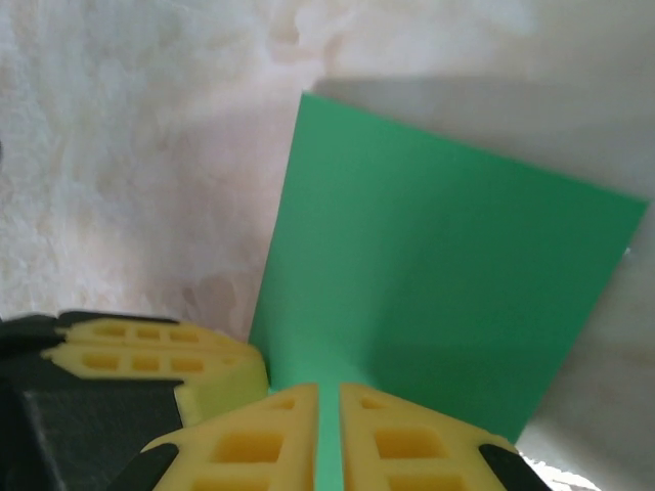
| the sheet located at (430, 287) distance from the spot at pixel (60, 452) | 3.6 inches. |
| the sheet located at (430, 287) z-depth | 4.1 inches. |
| the spot at pixel (623, 386) depth value | 3.2 inches. |
| the spot at pixel (220, 79) z-depth | 6.0 inches. |
| farther object (the spot at pixel (529, 434) | the spot at pixel (25, 138)) | The spot at pixel (25, 138). |
| the spot at pixel (438, 358) distance to camera | 4.1 inches. |
| the spot at pixel (40, 346) camera distance | 4.4 inches. |
| estimated depth of the spot at pixel (60, 452) | 3.3 inches. |
